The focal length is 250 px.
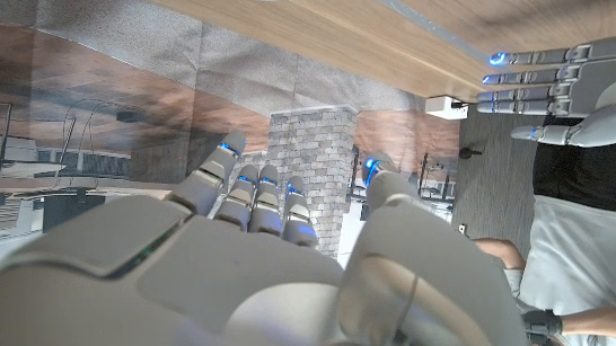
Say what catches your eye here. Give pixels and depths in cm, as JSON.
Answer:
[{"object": "person", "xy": [586, 245], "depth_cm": 92.0}]

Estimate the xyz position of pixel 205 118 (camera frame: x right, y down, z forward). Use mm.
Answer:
(-207, -102, 515)

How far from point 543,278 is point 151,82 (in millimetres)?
1505

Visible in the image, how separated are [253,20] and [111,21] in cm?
22.8

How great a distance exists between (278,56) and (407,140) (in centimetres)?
51.9

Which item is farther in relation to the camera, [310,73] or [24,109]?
[310,73]

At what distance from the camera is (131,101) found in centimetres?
45.2

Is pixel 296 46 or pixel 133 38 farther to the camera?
pixel 296 46

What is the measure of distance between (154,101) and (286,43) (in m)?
0.279

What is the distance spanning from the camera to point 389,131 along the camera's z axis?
0.810 meters

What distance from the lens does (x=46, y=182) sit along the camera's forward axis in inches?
15.77

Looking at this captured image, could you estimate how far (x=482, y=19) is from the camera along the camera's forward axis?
373 mm

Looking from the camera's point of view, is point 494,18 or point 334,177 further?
point 334,177

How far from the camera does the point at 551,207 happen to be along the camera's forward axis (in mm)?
1001

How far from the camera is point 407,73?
0.625 metres

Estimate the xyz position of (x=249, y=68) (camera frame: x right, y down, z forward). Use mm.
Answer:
(-126, -211, 549)

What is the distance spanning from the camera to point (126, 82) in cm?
44.3

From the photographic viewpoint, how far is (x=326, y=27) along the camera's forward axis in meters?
0.449
